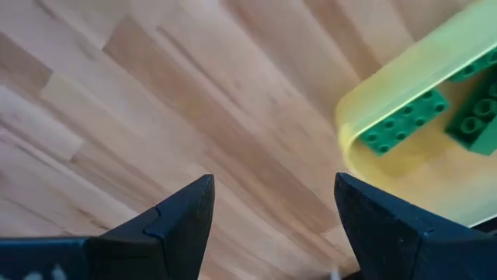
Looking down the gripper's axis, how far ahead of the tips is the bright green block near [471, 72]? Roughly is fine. ~8 centimeters
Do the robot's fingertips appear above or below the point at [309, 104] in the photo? Below
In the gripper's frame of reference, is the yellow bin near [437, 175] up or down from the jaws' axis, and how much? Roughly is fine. Down: 7 centimeters
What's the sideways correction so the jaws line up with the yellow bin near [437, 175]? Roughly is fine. Right: 17 centimeters
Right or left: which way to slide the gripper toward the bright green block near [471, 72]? Right
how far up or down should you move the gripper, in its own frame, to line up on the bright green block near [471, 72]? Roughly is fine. Up: 4 centimeters
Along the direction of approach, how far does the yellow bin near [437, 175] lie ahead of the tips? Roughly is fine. ~13 centimeters
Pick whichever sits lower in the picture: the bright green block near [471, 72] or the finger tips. The finger tips
